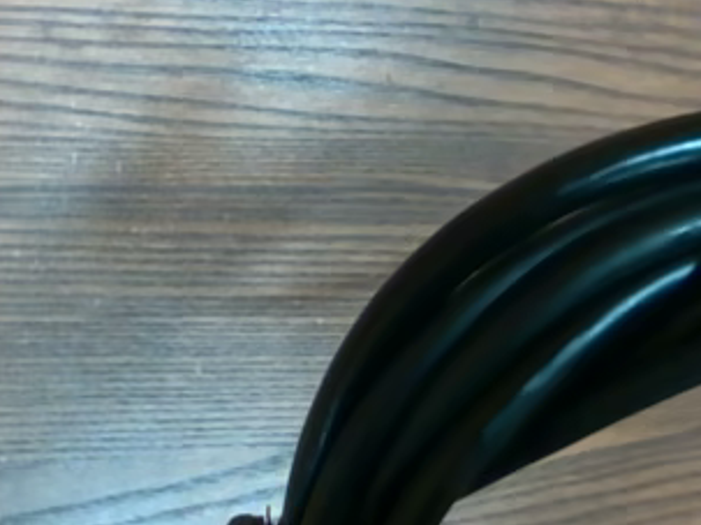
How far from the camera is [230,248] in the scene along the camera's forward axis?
0.778 ft

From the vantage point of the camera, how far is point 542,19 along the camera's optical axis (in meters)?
0.242

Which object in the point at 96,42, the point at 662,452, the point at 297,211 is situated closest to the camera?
the point at 96,42

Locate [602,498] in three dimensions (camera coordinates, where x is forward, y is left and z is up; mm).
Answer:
(287, -97, -91)

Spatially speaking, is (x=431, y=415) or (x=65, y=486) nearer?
(x=431, y=415)

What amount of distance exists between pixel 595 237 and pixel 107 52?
179 mm

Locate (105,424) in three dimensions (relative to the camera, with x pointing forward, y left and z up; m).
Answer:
(0.241, 0.080, -0.053)

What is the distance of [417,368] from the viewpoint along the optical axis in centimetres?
7.9

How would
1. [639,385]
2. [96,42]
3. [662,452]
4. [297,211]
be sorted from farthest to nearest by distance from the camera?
[662,452] > [297,211] > [96,42] > [639,385]

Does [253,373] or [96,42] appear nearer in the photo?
[96,42]

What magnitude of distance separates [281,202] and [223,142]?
0.084 feet

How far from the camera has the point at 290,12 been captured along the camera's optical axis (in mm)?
226

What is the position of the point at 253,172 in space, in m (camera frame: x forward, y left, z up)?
(0.234, 0.030, 0.028)

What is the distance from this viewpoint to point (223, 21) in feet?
0.730

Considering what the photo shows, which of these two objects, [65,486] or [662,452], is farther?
[662,452]

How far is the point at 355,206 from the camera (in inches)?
9.55

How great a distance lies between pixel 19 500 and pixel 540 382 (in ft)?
0.719

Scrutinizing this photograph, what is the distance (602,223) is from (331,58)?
0.545 feet

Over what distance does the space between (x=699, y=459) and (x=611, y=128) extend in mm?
136

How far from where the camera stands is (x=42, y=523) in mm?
244

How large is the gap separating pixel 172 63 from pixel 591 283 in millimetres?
175

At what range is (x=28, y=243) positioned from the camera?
0.736 ft

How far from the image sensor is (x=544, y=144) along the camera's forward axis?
0.251 meters
